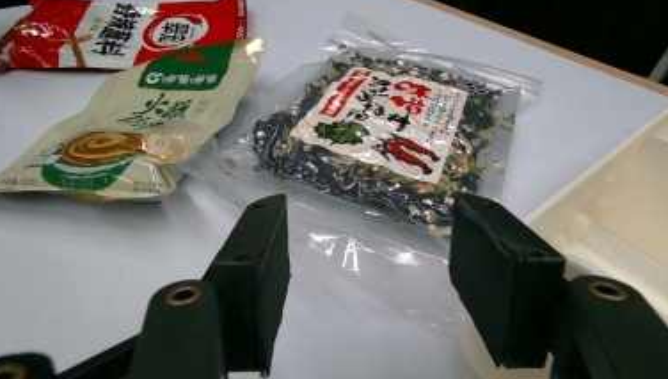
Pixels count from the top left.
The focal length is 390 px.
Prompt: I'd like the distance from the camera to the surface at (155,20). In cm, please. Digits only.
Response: 41.0

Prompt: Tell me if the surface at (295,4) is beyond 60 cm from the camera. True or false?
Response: False

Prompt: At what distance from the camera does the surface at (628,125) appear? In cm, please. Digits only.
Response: 31.0

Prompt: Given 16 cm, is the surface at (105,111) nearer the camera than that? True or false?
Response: False

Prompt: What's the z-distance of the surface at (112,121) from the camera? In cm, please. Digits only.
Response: 27.1

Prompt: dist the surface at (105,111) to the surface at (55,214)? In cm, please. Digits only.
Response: 10.5

